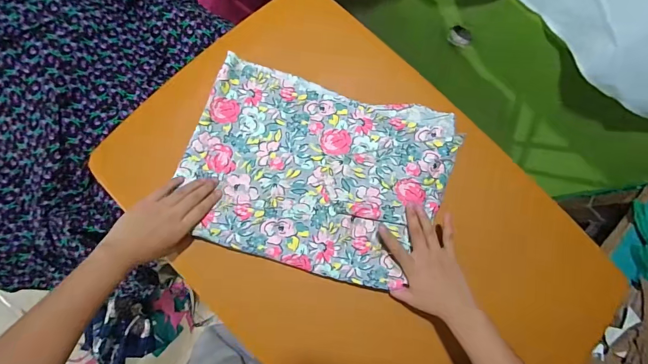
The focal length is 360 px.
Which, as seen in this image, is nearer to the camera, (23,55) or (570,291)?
(570,291)

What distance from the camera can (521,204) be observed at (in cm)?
61.5

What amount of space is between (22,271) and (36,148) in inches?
8.96

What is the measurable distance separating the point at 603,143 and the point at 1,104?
127.0 cm

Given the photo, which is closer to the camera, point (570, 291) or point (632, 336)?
point (570, 291)

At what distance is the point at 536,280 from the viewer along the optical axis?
59.6cm

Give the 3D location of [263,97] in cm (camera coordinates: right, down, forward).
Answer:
(-9.4, -13.2, 55.3)

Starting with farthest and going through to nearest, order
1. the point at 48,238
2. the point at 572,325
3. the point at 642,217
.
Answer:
1. the point at 642,217
2. the point at 48,238
3. the point at 572,325

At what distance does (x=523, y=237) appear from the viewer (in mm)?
614

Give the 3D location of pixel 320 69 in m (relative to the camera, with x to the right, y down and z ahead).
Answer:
(-0.006, -0.196, 0.623)

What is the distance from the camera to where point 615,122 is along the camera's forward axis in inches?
32.12

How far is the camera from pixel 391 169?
1.727ft

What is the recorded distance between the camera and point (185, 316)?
119.3cm

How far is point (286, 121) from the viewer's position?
0.542 meters

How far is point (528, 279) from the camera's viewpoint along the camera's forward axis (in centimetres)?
60.8

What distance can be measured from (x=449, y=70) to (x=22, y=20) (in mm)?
986

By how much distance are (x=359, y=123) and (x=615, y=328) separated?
58.7 centimetres

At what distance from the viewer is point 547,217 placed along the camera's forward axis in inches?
22.72

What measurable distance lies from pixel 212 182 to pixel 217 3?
0.743 metres

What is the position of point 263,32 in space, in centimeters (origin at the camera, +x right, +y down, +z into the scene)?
(-10.0, -24.8, 59.1)

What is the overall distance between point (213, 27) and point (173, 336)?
3.253 ft

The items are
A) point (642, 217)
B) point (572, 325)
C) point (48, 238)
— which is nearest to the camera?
point (572, 325)

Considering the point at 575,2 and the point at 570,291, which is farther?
the point at 575,2
